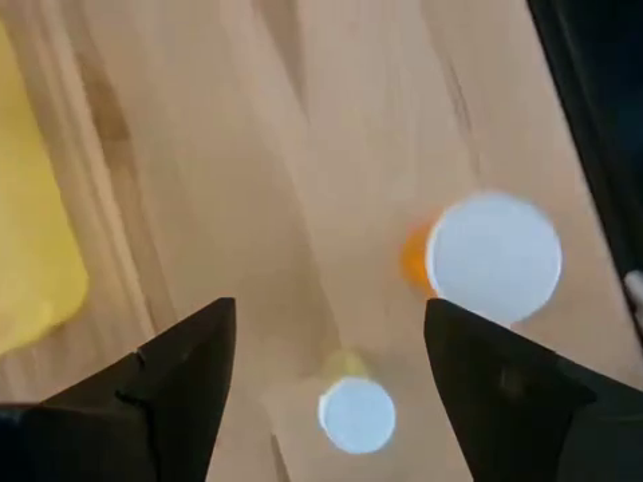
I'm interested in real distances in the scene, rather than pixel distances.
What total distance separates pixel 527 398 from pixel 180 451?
0.182 feet

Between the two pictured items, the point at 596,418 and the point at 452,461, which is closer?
the point at 596,418

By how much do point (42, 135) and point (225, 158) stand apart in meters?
0.10

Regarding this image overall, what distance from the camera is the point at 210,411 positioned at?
83 millimetres

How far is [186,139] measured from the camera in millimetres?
227

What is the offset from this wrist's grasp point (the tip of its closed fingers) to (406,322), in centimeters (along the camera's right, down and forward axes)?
(4.0, 2.2, 12.0)

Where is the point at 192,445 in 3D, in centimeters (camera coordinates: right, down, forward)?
(-2.3, 3.6, 7.4)

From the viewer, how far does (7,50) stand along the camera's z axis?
0.22 metres

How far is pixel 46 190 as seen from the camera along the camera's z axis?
220 millimetres

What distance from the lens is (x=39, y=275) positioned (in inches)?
8.60

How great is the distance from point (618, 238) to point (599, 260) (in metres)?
0.01

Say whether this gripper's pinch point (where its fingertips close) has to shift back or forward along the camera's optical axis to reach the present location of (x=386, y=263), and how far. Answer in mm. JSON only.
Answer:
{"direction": "forward", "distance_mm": 120}

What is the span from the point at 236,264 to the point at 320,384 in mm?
77

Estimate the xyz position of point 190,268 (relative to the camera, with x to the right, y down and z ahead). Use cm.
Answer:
(-6.9, 1.4, 22.5)

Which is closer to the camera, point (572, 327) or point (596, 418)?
point (596, 418)

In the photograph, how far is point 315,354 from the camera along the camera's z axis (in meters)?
0.23

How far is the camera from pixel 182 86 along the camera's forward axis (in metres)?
0.23

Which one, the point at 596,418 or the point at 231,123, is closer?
the point at 596,418

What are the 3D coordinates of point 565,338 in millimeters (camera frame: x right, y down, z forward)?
(128, 51, 233)

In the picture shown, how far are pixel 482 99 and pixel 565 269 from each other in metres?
0.10

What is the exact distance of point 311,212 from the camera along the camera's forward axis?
22.9 cm

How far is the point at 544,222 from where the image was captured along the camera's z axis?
16.8 centimetres

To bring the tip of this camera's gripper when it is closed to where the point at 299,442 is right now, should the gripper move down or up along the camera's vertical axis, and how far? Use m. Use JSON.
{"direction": "down", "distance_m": 0.085}

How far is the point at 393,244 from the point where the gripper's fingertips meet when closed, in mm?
127

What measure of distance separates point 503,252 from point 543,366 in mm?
105
